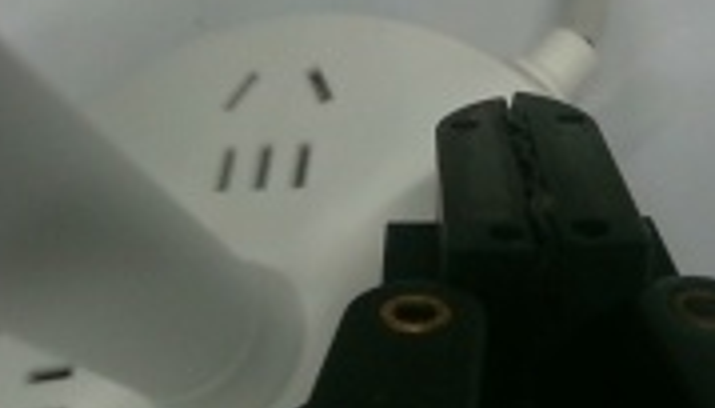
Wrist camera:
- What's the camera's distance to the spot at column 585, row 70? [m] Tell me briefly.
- The spot at column 585, row 70 sits about 0.132 m away.
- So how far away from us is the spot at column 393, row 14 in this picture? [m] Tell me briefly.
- Around 0.174 m.
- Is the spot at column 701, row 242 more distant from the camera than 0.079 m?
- yes
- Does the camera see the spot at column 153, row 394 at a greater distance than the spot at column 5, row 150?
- yes
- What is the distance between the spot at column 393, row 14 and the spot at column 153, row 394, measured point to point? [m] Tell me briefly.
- The distance is about 0.095 m.
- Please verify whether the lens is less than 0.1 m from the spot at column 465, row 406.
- yes
